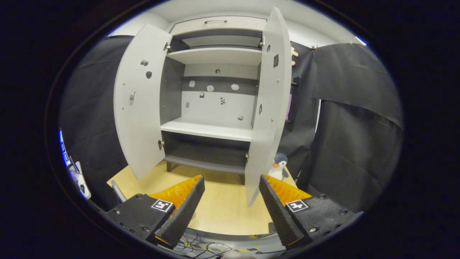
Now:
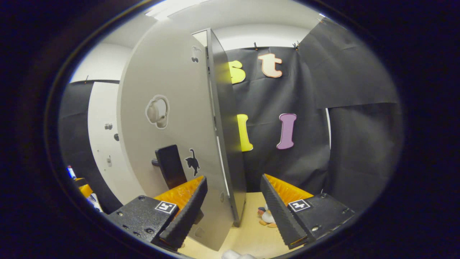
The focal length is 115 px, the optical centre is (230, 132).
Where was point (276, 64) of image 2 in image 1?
[293, 55]
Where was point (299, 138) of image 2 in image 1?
[293, 117]
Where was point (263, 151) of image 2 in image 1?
hidden
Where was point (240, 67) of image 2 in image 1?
hidden
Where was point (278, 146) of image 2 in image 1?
hidden
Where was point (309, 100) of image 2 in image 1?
[309, 90]
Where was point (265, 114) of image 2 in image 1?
hidden
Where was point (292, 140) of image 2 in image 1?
[288, 116]
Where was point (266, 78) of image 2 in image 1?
hidden
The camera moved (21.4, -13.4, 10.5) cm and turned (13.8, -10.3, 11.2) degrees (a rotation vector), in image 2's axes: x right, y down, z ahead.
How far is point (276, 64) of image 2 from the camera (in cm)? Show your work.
Match in image 1: (293, 55)
Lens distortion: too large to triangulate
Depth by eye: about 72.0 cm
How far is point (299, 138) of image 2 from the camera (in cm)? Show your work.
Match in image 1: (293, 117)
Lens distortion: too large to triangulate
Depth by eye: about 74.5 cm
